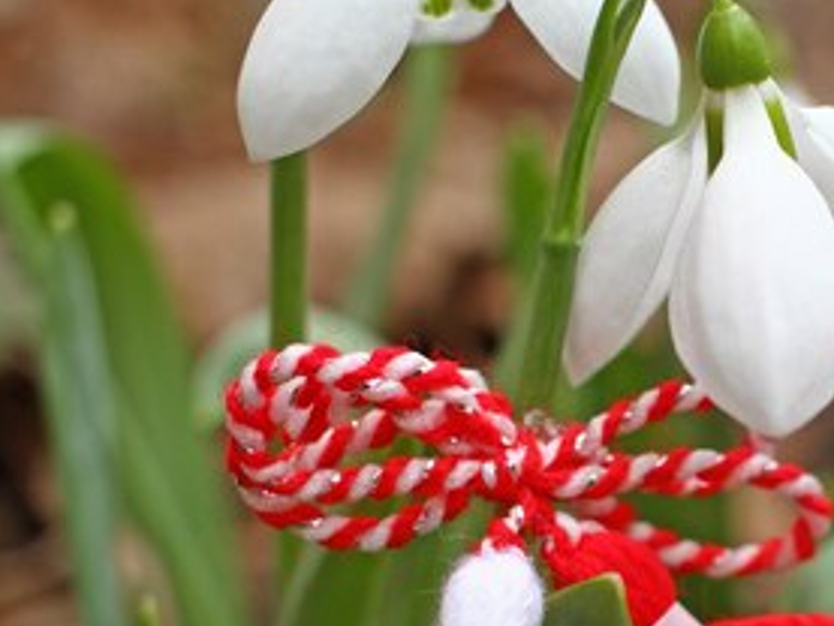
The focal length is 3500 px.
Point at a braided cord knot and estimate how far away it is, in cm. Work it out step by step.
Position in the image: (477, 449)
Opposite edges: (230, 425), (832, 510)
Span in the image = √((832 − 230)² + (510 − 425)²) = 608 px
Real span ≈ 4.0 cm
Depth = focal length × real span / span in the image = 3500 × 4.0 / 608 = 23.0 cm
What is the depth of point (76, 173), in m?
0.33
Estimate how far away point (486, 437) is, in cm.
22.8
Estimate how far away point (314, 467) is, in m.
0.23
